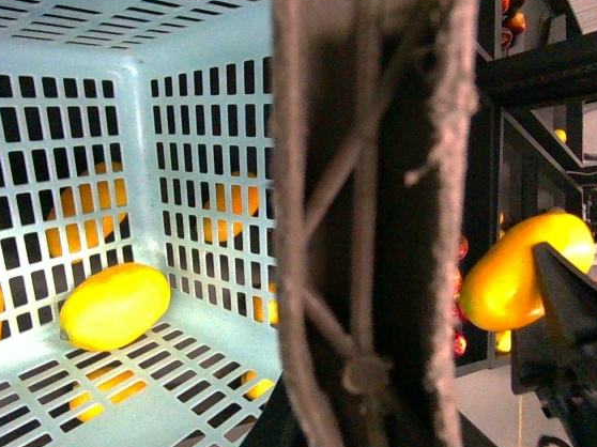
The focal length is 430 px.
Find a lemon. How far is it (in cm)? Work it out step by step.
Position in the image: (113, 305)
Edge pixels: (91, 276), (137, 338)
Span in pixels = √((137 − 91)² + (338 − 276)²) = 77 px
Real span ≈ 5.7 cm
Depth = focal length × real span / span in pixels = 430 × 5.7 / 77 = 31.8 cm
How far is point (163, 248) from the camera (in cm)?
36.0
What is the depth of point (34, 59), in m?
0.273
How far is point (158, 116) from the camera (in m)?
0.328
